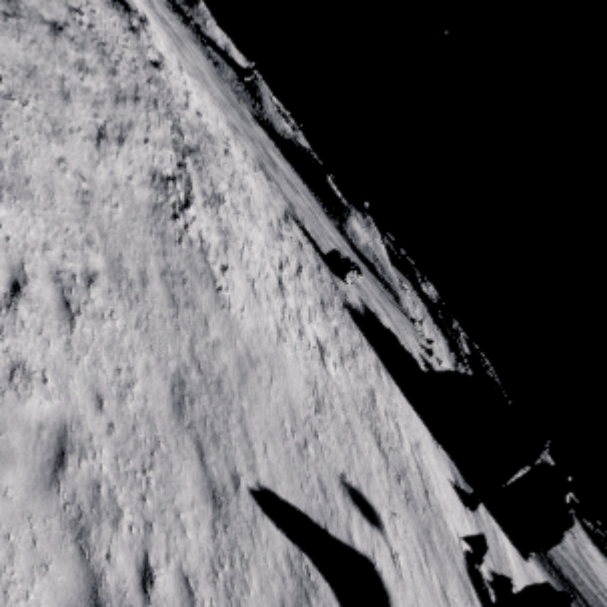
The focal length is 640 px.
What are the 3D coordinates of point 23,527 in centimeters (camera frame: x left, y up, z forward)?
(285, -222, 654)

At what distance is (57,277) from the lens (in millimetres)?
9322

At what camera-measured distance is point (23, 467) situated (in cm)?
689

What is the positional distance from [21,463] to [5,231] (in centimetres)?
335

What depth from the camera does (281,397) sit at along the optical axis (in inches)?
680

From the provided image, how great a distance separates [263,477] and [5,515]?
7.63m

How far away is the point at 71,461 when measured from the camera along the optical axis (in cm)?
773

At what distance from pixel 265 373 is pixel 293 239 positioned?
613 inches

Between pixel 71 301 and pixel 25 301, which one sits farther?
pixel 71 301

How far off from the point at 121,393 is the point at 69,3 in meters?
11.6

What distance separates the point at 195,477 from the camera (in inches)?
423

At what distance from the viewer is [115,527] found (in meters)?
8.00

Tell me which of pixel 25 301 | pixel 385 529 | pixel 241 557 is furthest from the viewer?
pixel 385 529

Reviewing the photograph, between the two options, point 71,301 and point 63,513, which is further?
point 71,301

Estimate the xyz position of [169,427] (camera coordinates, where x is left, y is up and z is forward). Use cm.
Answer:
(225, -198, 1065)

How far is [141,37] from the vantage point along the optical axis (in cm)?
2311

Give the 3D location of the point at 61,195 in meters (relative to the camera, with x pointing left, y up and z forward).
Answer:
(4.23, 1.90, 10.65)

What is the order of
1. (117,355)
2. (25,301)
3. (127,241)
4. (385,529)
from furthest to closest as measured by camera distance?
(385,529) → (127,241) → (117,355) → (25,301)

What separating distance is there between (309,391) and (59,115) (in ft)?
37.6

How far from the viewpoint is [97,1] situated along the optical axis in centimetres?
1878

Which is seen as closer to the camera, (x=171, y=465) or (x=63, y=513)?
(x=63, y=513)

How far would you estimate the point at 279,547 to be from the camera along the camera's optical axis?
41.4 feet

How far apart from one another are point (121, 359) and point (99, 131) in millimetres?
5995
